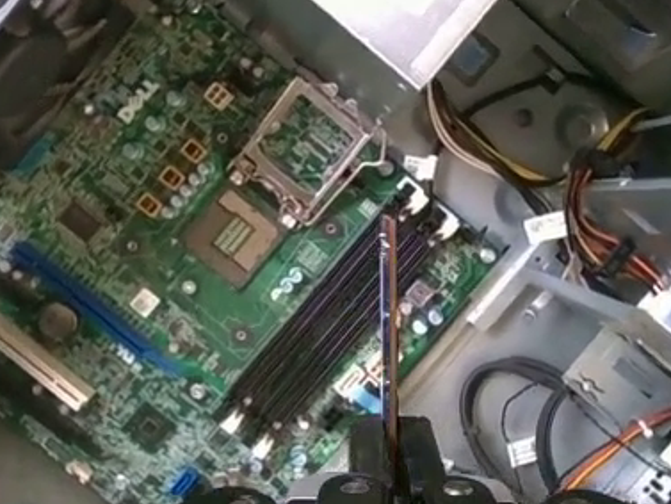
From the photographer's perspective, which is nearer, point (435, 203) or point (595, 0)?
point (595, 0)

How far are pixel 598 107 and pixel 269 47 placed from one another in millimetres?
183

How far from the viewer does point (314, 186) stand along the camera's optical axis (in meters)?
0.38

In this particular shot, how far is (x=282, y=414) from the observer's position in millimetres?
380

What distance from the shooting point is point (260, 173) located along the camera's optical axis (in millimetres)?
368

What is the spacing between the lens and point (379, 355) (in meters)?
0.37

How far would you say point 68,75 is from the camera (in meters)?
0.30

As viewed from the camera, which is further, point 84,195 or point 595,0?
point 84,195

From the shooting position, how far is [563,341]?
15.63 inches

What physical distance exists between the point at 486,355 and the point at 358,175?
126 mm

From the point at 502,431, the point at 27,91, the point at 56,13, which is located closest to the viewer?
the point at 56,13

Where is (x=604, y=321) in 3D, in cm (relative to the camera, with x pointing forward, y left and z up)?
(30.8, -11.8, -3.1)

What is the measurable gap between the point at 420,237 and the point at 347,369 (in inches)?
3.20

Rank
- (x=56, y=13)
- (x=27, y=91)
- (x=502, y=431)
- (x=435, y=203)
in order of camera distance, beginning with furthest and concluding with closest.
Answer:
1. (x=502, y=431)
2. (x=435, y=203)
3. (x=27, y=91)
4. (x=56, y=13)

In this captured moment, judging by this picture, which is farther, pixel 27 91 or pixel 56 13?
pixel 27 91

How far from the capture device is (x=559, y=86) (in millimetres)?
381

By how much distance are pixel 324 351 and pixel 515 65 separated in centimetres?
18.6

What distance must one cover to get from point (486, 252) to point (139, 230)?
0.19 m

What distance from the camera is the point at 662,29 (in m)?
0.23

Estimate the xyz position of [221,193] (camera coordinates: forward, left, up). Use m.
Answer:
(0.375, 0.060, 0.031)

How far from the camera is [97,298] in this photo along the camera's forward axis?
0.38 m

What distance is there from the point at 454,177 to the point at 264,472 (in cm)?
19.3

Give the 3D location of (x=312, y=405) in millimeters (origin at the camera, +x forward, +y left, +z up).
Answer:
(384, 12, -83)
